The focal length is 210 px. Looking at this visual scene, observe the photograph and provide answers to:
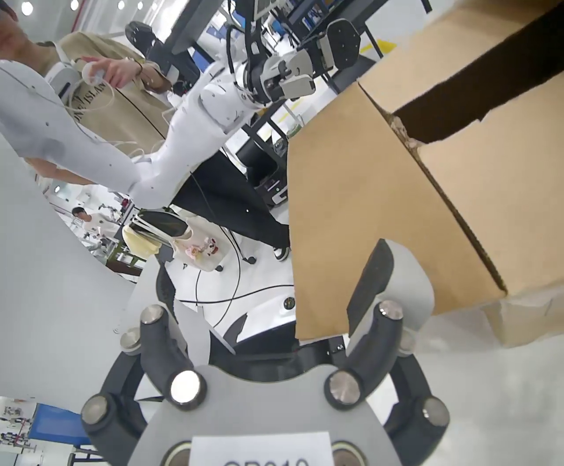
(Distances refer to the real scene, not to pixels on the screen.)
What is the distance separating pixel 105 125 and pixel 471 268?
2.851 ft

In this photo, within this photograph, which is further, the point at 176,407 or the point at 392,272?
the point at 392,272

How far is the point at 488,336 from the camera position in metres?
0.19

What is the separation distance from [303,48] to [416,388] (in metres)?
0.40

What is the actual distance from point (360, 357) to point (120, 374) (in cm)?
7.9

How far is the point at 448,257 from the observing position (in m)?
0.12

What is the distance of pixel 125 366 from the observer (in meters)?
0.07

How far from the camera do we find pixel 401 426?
61 mm

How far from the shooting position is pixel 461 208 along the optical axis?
126mm

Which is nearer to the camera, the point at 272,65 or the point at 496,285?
the point at 496,285

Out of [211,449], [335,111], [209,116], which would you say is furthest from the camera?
[209,116]

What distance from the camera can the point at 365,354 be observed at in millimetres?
62

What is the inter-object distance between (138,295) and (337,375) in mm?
81

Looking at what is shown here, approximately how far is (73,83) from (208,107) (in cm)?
51.6

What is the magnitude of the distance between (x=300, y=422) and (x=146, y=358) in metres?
0.05

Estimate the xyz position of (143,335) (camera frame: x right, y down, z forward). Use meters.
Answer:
(-0.045, 0.036, 0.069)

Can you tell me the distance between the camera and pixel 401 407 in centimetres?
6.8

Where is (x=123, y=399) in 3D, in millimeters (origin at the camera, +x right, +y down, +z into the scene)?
(-51, 56, 65)

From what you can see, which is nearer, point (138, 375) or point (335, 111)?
point (138, 375)

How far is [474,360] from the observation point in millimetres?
191

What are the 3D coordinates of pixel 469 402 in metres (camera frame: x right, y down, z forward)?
(0.177, 0.162, 0.179)

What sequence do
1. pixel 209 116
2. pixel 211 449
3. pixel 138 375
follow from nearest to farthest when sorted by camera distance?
pixel 211 449
pixel 138 375
pixel 209 116

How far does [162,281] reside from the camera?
9.5 cm
